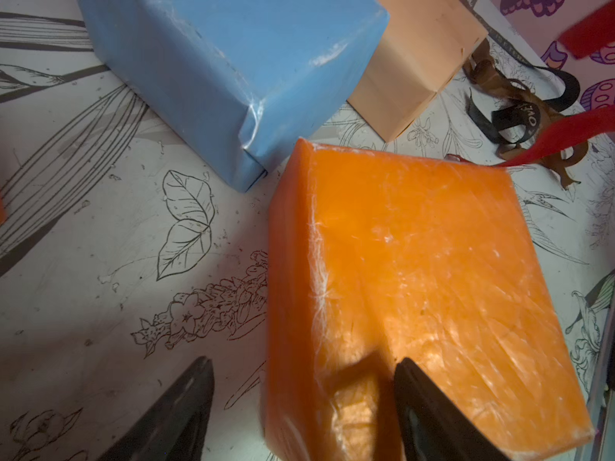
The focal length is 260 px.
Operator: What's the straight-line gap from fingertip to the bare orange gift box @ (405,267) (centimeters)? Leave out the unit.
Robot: 5.7
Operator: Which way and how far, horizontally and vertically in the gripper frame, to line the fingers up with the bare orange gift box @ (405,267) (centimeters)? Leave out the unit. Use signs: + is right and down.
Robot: (4.3, -2.3)
